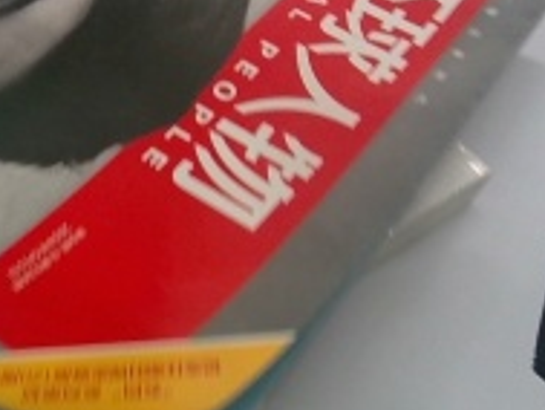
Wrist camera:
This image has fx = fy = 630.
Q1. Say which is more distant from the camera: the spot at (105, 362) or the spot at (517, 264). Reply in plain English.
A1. Between the spot at (517, 264) and the spot at (105, 362), the one that lies farther from the camera is the spot at (517, 264).

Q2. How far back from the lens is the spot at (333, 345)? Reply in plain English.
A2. The camera is separated from the spot at (333, 345) by 17.4 centimetres.

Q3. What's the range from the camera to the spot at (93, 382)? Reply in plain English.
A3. Relative to the camera, the spot at (93, 382) sits at a depth of 12.3 centimetres.

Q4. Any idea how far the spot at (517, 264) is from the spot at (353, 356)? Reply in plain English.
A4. The straight-line distance between the spot at (517, 264) and the spot at (353, 356) is 5.7 centimetres.

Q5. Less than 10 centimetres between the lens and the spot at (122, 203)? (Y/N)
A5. N

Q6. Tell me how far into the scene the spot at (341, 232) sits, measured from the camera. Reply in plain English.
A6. Looking through the camera, the spot at (341, 232) is about 14.8 centimetres away.

